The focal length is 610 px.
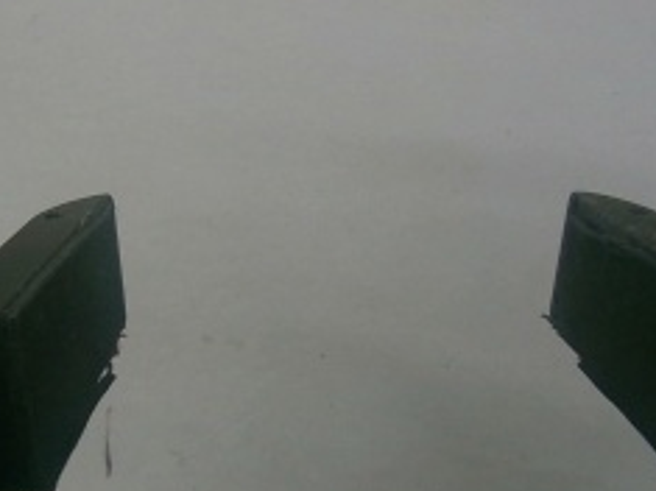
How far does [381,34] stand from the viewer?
0.201 metres

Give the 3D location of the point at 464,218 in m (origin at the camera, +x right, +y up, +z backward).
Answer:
(0.037, 0.007, -0.165)

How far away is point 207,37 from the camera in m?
0.202

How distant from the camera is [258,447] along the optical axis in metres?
0.136

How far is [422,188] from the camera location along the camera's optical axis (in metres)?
0.170

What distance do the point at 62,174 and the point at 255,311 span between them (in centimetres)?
7.4

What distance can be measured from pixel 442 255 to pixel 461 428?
0.044 meters

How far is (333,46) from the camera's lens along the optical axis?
0.651ft

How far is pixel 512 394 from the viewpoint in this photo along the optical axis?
14.2 centimetres

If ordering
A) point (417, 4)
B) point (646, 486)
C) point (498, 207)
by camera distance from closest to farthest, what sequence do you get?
point (646, 486), point (498, 207), point (417, 4)

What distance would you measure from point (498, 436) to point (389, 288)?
43mm

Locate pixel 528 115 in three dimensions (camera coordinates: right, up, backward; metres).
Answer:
(0.059, 0.038, -0.182)

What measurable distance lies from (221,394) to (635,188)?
0.122 metres

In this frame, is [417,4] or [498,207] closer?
[498,207]

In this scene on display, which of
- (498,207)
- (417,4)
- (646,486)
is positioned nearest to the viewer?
(646,486)

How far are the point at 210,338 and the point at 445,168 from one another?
0.080 m

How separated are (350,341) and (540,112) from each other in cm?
9.2

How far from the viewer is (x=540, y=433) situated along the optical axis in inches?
5.41

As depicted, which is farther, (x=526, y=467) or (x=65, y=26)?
(x=65, y=26)

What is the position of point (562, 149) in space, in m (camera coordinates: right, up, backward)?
(0.067, 0.027, -0.176)

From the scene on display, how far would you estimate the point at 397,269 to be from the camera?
158mm

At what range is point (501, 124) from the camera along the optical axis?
0.593 feet

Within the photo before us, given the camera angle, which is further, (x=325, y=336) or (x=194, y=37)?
(x=194, y=37)
